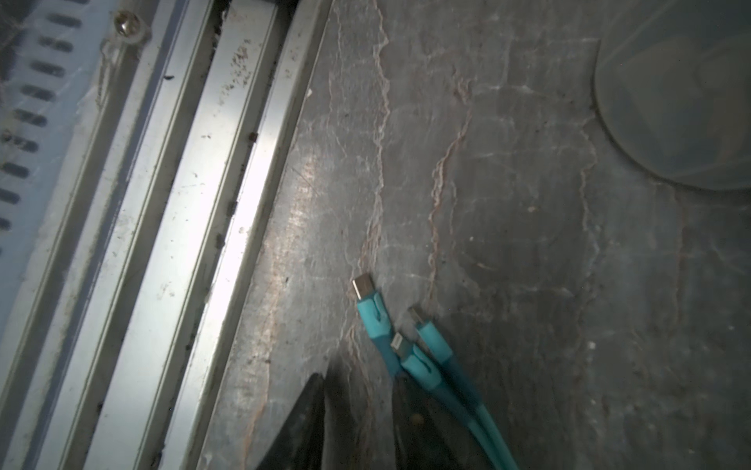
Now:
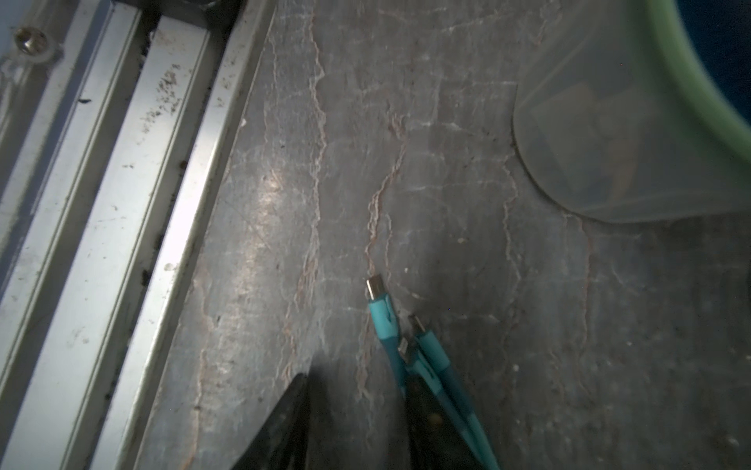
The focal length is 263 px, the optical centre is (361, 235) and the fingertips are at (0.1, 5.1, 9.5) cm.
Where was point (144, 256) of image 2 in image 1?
[219, 222]
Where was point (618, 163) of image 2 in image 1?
[724, 121]
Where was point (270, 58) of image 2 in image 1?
[335, 28]
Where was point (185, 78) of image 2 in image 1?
[255, 52]
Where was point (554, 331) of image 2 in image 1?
[638, 309]
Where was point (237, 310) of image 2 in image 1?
[304, 272]
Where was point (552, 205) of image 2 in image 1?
[639, 172]
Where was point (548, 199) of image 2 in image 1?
[634, 165]
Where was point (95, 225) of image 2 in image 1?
[178, 190]
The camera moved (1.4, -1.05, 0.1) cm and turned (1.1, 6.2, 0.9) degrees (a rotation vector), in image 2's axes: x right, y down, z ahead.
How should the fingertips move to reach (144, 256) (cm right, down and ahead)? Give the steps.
Same point in image 1: (219, 222)
Lens distortion: small
Without the rotation = (219, 222) rotated by (-1.1, -6.2, -0.9) degrees = (180, 229)
Shift in x = 180 - 144 = 36 px
Pixels from centre = 180 - 361 = -181 px
Depth = (focal length * move right - pixels from centre * move ahead) / shift = (263 * 1.4 - (-181) * 0.1) / 36 = (368.2 - (-18.1)) / 36 = 386.3 / 36 = 10.7 cm
Right of the camera = (x - centre x) * depth / focal length = (144 - 361) * 10.7 / 263 = -8.8 cm
Down from the camera = (y - centre y) * depth / focal length = (256 - 235) * 10.7 / 263 = 0.9 cm
Offset = (right, down, depth) - fingertips = (-8.8, 0.9, 10.7) - (0.1, 5.1, 9.5) = (-8.9, -4.2, 1.2) cm
If I closed now, would that point be between the fingertips? no
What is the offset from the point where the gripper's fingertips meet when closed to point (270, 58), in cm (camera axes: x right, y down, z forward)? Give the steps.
Same point in image 1: (335, 28)
Lens distortion: small
Without the rotation = (335, 28) rotated by (-1.1, -6.2, -0.9) degrees = (303, 33)
Shift in x = 303 - 270 = 33 px
Pixels from centre = 303 - 361 = -58 px
Depth = (focal length * move right - pixels from centre * move ahead) / shift = (263 * 1.4 - (-58) * 0.1) / 33 = (368.2 - (-5.8)) / 33 = 374 / 33 = 11.3 cm
Right of the camera ≈ -3.9 cm
Down from the camera ≈ -7.1 cm
Offset = (right, down, depth) - fingertips = (-3.9, -7.1, 11.3) - (0.1, 5.1, 9.5) = (-4.0, -12.2, 1.8) cm
If I closed now, would that point be between the fingertips? no
